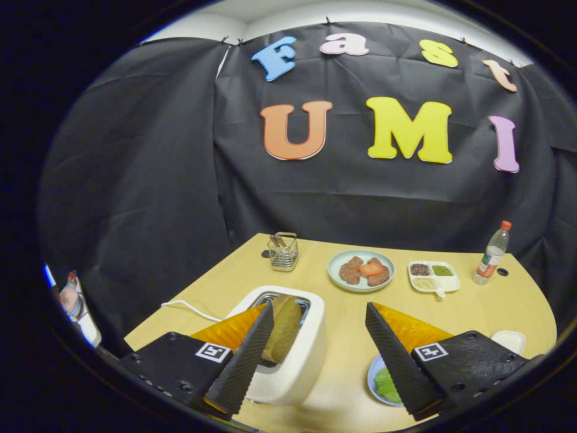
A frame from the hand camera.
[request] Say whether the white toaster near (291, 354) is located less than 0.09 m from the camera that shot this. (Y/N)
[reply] N.
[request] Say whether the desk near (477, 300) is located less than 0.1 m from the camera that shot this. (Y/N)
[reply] N.
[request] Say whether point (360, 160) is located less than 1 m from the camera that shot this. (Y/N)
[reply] Y.
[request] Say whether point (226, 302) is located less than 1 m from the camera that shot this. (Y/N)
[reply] Y.
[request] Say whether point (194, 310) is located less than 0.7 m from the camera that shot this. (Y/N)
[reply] Y.
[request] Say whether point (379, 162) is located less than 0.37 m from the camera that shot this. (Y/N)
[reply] N.
